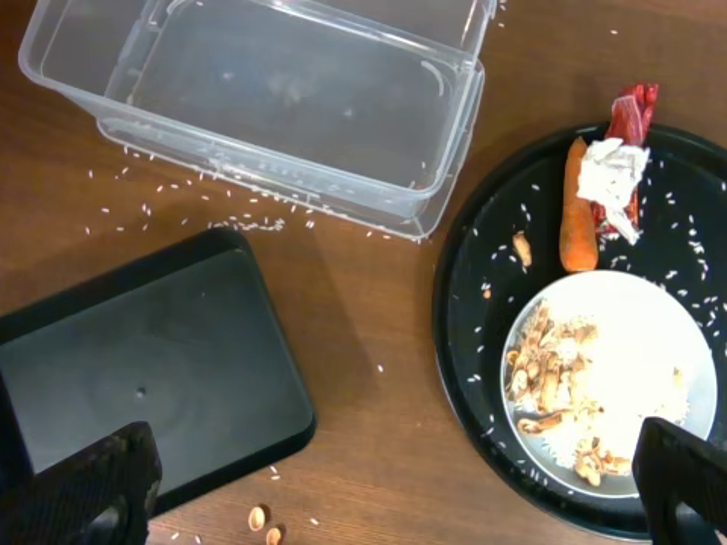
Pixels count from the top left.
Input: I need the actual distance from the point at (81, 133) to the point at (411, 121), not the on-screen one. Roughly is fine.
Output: About 12 in, straight-line.
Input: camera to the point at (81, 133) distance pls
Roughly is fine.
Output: Approximately 18 in.
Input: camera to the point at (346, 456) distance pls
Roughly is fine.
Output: 16 in, roughly.
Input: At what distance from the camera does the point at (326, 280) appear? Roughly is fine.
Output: 17 in, roughly.
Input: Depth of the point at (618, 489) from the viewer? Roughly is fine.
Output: The point at (618, 489) sits about 15 in away.
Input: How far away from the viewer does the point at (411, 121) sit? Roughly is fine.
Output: Somewhere near 18 in.
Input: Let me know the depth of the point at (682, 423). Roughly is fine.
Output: I'd say 16 in.
